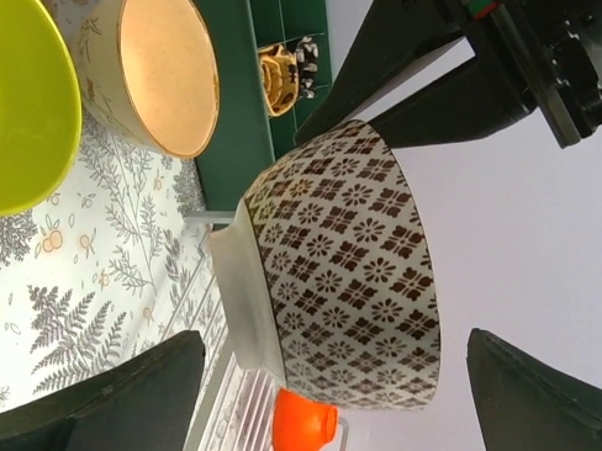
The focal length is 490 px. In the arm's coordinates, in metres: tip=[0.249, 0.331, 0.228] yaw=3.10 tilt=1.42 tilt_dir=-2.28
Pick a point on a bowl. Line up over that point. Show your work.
Bowl: pixel (12, 117)
Going straight down, the gripper lands at: (334, 339)
Error right in the picture ~ 0.051 m, after correcting for the viewing angle (in raw pixels, the point is left of the landing spot)
Error up in the picture ~ 0.102 m
Picture right, in the arm's axes = (cos(yaw), sin(yaw)) = (cos(3.10), sin(3.10)) = (-0.999, 0.042)
Picture up, in the arm's axes = (-sin(yaw), cos(yaw)) = (-0.042, -0.999)
Move = error right * picture right + error up * picture up = 0.051 * (-0.999, 0.042) + 0.102 * (-0.042, -0.999) = (-0.055, -0.100) m
Target = tip + move = (0.249, 0.331) + (-0.055, -0.100) = (0.194, 0.231) m
Length of the move = sqrt((-0.055)**2 + (-0.100)**2) = 0.114 m
Lined up before the move (within 0.02 m)? 0.114 >= 0.02, so no
